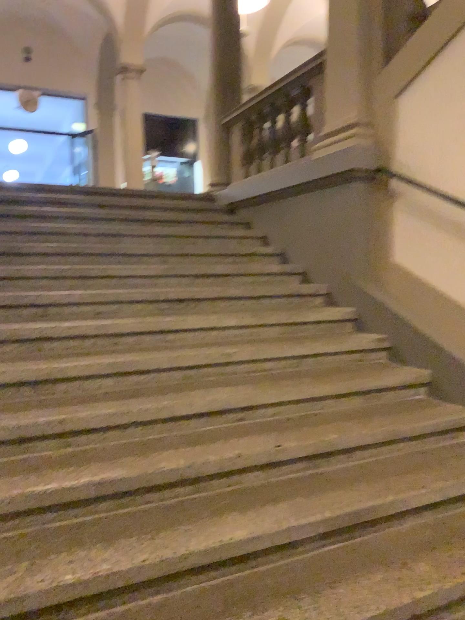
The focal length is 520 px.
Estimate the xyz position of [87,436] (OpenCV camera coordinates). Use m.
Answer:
(-0.62, 0.57, 2.21)

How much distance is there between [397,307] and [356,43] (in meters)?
1.86

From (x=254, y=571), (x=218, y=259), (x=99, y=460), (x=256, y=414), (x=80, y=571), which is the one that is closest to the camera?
(x=80, y=571)

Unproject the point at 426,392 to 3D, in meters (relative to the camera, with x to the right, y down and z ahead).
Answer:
(1.11, 0.51, 2.93)

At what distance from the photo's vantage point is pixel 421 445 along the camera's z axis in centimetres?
253

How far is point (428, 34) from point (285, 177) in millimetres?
1403

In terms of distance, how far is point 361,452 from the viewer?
2.45 meters

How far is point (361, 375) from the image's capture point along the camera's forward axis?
2.86 m

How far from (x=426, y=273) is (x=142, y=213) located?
2.70m

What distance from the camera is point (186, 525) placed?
182cm

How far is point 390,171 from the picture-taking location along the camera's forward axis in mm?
3377

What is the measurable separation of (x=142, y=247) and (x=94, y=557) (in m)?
2.69

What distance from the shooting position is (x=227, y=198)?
16.2 ft

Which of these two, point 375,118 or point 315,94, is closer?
point 375,118

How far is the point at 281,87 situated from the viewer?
4777mm

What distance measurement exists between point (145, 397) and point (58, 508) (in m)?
0.70

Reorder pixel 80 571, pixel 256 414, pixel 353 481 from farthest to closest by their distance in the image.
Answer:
pixel 256 414, pixel 353 481, pixel 80 571

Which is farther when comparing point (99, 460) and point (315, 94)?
point (315, 94)

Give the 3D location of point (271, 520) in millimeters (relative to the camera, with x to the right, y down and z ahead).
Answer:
(144, 788, 1868)

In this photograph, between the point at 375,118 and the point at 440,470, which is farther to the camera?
the point at 375,118

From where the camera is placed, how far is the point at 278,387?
8.84 feet

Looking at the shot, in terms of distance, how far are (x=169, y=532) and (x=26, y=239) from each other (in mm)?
2705

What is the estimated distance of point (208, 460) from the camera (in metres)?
2.11
